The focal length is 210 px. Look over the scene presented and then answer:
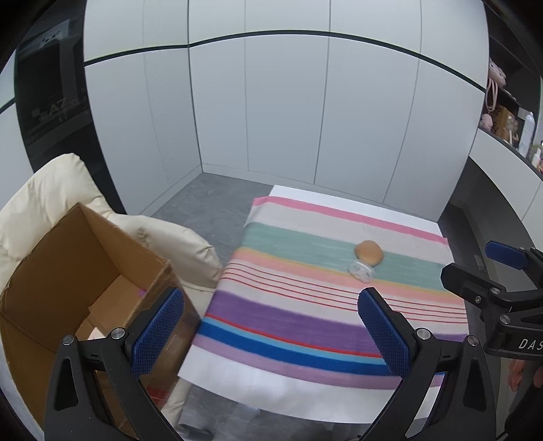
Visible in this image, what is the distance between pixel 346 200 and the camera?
56.4cm

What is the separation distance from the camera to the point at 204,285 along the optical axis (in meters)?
0.407

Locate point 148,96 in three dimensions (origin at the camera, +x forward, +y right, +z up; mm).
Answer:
(851, -685, 747)

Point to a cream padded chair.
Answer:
(43,203)

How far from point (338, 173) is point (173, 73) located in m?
1.229

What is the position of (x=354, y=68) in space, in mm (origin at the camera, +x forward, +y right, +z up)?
(746, 422, 801)

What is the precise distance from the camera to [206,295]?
15.82 inches

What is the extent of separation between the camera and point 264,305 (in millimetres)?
342

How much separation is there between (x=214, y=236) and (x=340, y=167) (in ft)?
2.734

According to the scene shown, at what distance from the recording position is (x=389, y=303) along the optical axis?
33.3cm

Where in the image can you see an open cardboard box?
(68, 271)

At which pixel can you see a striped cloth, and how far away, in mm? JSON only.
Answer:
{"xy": [305, 319], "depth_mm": 322}

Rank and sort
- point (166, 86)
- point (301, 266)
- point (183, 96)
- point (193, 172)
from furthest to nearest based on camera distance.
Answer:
point (193, 172) > point (183, 96) > point (166, 86) > point (301, 266)

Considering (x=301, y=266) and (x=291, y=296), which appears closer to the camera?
(x=291, y=296)

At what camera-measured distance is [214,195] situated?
4.467 ft

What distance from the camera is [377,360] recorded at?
25.8 cm

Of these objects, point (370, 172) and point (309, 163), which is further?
point (309, 163)

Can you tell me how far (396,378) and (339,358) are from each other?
115 mm

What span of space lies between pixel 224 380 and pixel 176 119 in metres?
1.404

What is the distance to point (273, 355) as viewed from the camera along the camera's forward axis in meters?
0.278

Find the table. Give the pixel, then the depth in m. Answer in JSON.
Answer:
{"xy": [258, 389], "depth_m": 0.237}
